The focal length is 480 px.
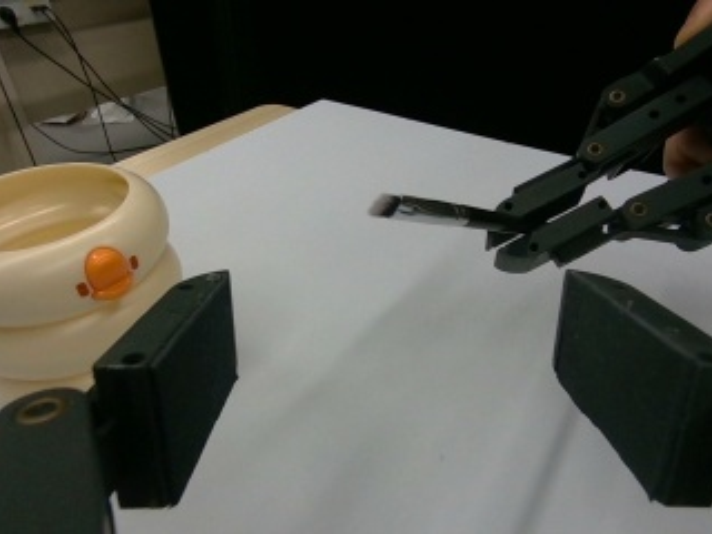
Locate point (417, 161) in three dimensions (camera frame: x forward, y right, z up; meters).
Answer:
(0.468, 0.059, 0.102)

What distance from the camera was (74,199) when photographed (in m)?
0.247

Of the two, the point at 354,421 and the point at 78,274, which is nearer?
the point at 78,274

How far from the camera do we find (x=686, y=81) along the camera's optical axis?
6.55 inches

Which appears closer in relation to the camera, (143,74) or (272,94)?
(272,94)

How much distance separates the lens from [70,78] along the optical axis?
1.421 m

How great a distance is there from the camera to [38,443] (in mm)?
57

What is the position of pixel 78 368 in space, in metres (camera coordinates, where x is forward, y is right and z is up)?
(0.205, -0.118, -0.043)

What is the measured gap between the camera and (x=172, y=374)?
0.072 metres

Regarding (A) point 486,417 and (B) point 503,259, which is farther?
(A) point 486,417

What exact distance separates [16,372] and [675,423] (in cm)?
23.3

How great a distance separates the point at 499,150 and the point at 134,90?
4.805ft

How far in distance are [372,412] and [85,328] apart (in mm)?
135

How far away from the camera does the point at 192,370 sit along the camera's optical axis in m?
0.078

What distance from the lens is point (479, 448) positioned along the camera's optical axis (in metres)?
0.226

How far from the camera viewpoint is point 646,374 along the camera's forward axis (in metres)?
0.073

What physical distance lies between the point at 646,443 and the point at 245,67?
56.62 inches

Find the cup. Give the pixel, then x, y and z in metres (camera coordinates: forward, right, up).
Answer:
(30, 268), at (0.176, -0.119, 0.000)

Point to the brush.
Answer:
(437,210)
